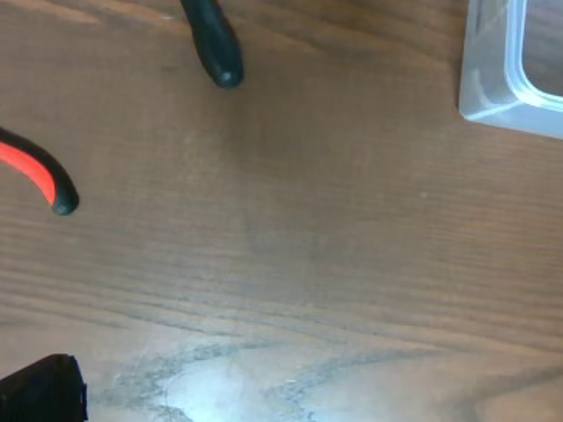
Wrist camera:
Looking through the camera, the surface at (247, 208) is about thirty-one centimetres away.
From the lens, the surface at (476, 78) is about twenty-seven centimetres away.
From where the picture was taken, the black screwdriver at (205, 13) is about thirty centimetres away.
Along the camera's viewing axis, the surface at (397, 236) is thirty-two centimetres out.
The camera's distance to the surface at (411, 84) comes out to thirty-two centimetres.
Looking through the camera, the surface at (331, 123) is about thirty-two centimetres away.
